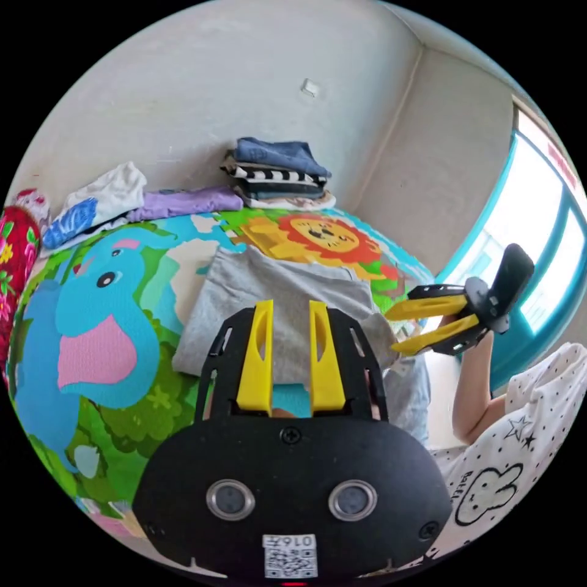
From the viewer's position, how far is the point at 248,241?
1.782 ft

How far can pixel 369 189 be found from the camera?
1.83m

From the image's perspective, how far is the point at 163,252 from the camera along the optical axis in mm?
401

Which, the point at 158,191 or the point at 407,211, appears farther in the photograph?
the point at 407,211

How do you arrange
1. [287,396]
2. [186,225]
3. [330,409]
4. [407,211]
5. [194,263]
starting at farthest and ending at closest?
[407,211] → [186,225] → [194,263] → [287,396] → [330,409]

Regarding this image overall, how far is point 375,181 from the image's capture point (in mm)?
1741

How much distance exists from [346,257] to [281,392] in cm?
51.7

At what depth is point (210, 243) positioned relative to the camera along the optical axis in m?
0.48

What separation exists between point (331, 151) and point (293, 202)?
973 millimetres

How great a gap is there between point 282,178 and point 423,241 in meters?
1.75

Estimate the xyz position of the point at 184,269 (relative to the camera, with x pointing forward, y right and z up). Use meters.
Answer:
(0.375, -0.277, 0.074)

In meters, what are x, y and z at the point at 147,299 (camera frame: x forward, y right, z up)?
(0.286, -0.317, 0.000)

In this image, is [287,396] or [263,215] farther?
[263,215]

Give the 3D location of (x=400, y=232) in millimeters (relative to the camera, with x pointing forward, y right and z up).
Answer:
(1757, 1245, 803)

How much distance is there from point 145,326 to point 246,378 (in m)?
0.31

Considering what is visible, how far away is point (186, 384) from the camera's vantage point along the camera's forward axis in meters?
0.21

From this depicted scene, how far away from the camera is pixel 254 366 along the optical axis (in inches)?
2.93

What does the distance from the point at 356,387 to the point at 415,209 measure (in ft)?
7.42

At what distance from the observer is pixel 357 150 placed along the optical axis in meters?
1.36

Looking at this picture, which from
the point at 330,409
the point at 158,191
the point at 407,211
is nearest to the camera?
the point at 330,409

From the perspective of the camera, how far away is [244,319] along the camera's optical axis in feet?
0.33

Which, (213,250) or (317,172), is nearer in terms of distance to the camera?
(213,250)

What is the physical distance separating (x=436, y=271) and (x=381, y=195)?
1.12 m
